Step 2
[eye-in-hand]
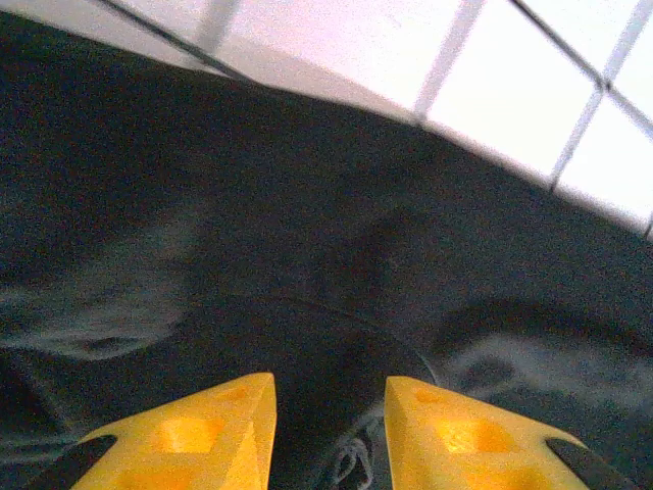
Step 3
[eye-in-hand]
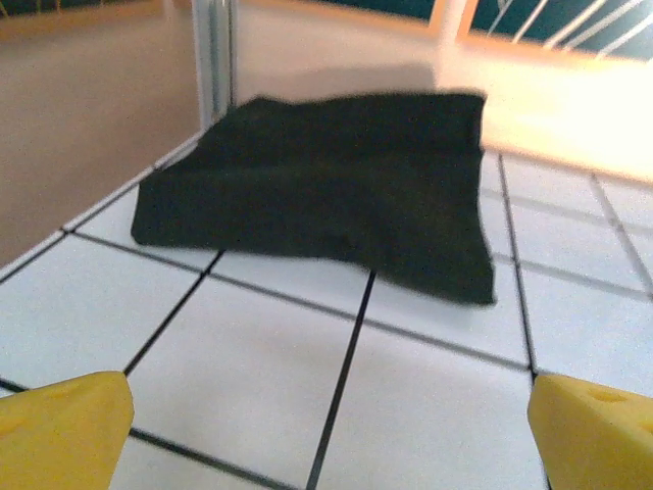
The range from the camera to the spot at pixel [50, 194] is 12.4 inches.
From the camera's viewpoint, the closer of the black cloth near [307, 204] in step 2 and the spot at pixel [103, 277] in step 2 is the spot at pixel [103, 277] in step 2.
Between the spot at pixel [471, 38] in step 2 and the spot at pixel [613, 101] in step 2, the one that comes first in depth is the spot at pixel [471, 38] in step 2.
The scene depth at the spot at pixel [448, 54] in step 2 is 7.7 inches.
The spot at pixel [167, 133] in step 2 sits 6.3 inches from the camera.
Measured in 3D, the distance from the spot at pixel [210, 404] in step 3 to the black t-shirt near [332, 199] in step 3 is 5.5 inches.
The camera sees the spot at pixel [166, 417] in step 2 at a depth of 2.7 inches.
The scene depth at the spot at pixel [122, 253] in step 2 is 6.2 inches.
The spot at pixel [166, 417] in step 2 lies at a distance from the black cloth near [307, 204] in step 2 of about 5.1 inches.
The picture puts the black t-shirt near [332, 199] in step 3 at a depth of 10.2 inches.
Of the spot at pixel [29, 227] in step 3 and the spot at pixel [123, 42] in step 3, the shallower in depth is the spot at pixel [29, 227] in step 3.
